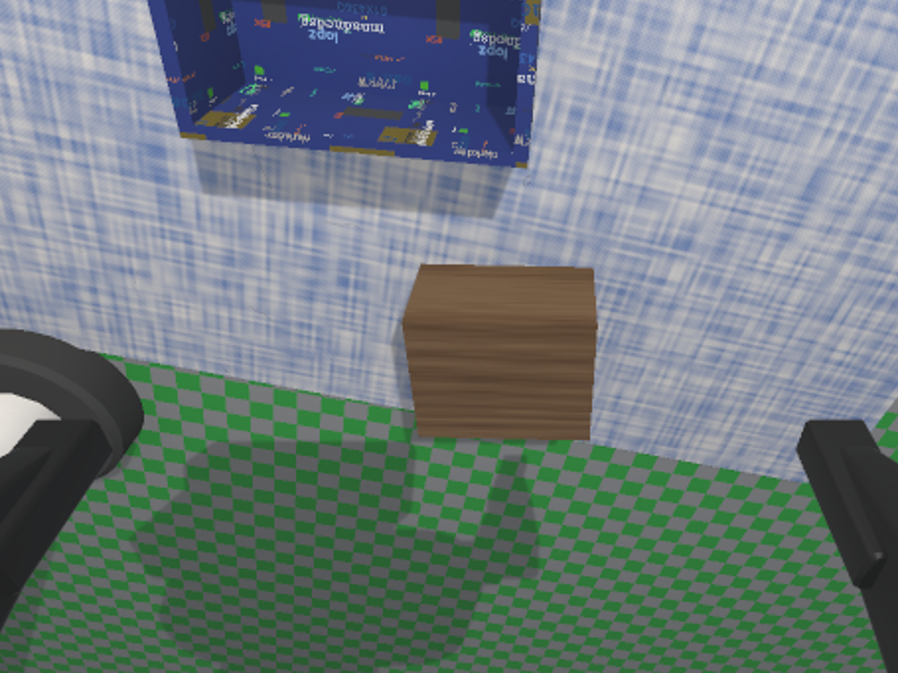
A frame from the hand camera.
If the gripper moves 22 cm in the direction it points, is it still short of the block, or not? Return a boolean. false
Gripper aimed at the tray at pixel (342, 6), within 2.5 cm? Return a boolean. false
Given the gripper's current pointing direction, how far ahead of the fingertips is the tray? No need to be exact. Roughly 17 cm ahead of the tips.
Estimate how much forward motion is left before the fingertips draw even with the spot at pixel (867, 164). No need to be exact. Around 16 cm to go.
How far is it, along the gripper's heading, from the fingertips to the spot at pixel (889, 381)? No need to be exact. Close to 16 cm.
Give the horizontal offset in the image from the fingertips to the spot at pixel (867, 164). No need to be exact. Close to 14 cm right.
